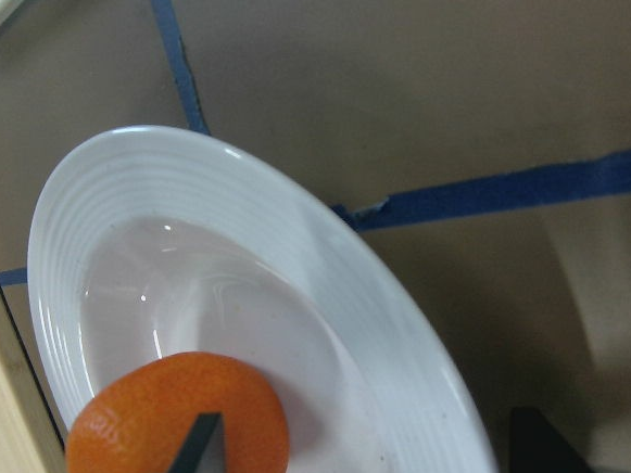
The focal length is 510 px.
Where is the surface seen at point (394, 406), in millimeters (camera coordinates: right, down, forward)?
(21, 45, 133)

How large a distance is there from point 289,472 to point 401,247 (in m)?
0.117

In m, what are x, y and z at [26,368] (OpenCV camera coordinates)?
(-0.203, 0.093, 0.358)

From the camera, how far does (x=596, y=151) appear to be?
0.397 ft

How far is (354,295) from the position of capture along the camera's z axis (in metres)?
0.132

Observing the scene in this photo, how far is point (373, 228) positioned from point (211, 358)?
0.262ft

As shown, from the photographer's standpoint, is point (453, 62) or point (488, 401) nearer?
point (453, 62)

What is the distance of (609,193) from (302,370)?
0.121 m

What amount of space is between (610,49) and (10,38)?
0.881 ft

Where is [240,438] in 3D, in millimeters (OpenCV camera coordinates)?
(-25, 66, 165)

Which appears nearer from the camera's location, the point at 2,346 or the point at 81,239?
the point at 81,239

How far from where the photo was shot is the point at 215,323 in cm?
21.4

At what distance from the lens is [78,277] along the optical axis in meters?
0.223

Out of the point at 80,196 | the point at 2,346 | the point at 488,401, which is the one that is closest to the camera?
the point at 488,401

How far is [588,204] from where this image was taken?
0.125 m

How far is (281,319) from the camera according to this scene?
0.189m

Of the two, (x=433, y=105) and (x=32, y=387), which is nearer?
(x=433, y=105)

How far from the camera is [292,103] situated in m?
0.168

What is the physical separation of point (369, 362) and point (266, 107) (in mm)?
94

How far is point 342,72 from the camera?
15.4cm

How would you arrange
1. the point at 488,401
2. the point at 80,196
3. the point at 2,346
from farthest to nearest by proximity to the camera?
the point at 2,346 → the point at 80,196 → the point at 488,401

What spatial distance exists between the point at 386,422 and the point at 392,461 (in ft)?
0.050

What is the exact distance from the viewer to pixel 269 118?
17.5 centimetres
